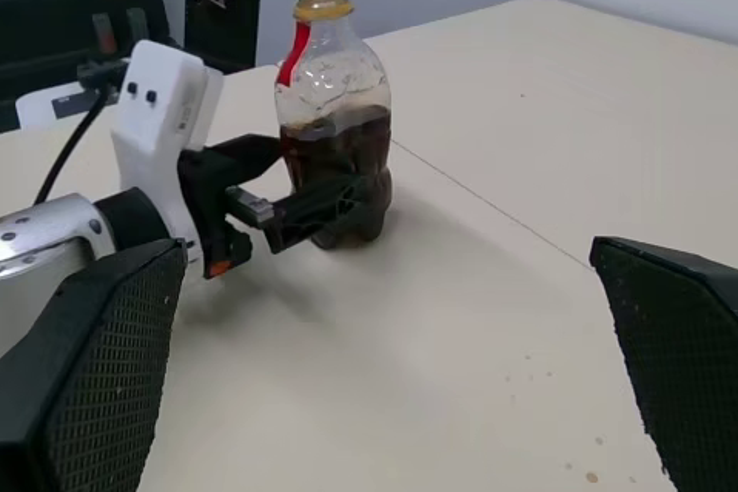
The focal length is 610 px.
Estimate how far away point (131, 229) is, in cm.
27.6
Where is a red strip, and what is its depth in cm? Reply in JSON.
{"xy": [302, 30], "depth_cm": 33.6}
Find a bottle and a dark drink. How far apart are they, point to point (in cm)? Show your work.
Bottle: pixel (330, 90), depth ≈ 33.1 cm
Dark drink: pixel (347, 144), depth ≈ 34.1 cm
Difference in the image plane ≈ 3.0 cm
Depth difference = 34.1 - 33.1 = 1.0 cm
Distance = sqrt(difference in the image plane^2 + depth difference^2) = sqrt(3.0^2 + 1.0^2) = 3.2 cm
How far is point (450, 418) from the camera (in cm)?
27.0
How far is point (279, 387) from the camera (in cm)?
29.2
